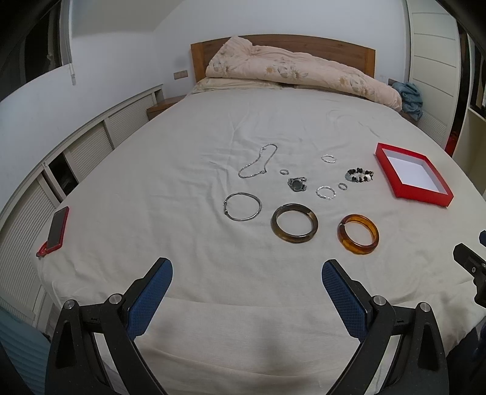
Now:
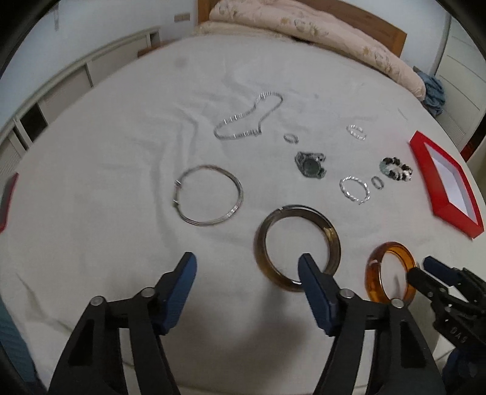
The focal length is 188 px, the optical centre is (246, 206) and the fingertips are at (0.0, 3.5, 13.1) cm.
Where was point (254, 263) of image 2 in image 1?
[273, 232]
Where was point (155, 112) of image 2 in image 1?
[195, 165]
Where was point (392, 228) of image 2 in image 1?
[354, 209]
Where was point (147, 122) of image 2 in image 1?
[192, 171]
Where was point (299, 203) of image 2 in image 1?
[292, 203]
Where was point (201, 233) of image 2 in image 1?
[243, 224]
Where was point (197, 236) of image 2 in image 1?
[241, 226]
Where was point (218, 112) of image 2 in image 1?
[238, 162]
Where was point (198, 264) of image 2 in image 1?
[245, 237]
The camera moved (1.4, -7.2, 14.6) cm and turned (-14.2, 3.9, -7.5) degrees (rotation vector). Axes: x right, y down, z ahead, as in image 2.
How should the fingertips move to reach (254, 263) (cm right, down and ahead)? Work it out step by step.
In image 1: (273, 232)
Lens distortion: small
Without the rotation = (273, 232) rotated by (14.2, -3.9, 7.5) degrees = (259, 188)
Disparity in y = 188 − 263 = -75 px
Pixels from centre = 188 − 206 = -18 px
Depth = (focal length × move down − pixels from centre × move ahead) / disparity = (188 × (-7.2) − (-18) × 14.6) / (-75) = (-1353.6 − (-262.8)) / (-75) = -1090.8 / (-75) = 14.5 cm
Right of the camera = (x − centre x) × depth / focal length = (254 − 246) × 14.5 / 188 = 0.6 cm
Down from the camera = (y − centre y) × depth / focal length = (263 − 206) × 14.5 / 188 = 4.4 cm
From the fingertips = (right, down, depth) − fingertips = (0.6, 4.4, 14.5) − (0.0, 3.5, 13.1) = (0.6, 0.9, 1.4) cm
Would closing now pinch that exact spot? maybe
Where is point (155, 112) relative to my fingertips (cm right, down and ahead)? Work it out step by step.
In image 1: (195, 165)
Lens distortion: too large to triangulate
Depth ≈ 25.2 cm
Right of the camera ≈ -14.9 cm
Down from the camera ≈ -15.3 cm
From the fingertips = (right, down, depth) − fingertips = (-14.9, -15.3, 25.2) − (0.0, 3.5, 13.1) = (-14.9, -18.8, 12.1) cm
Would closing now pinch that exact spot? no
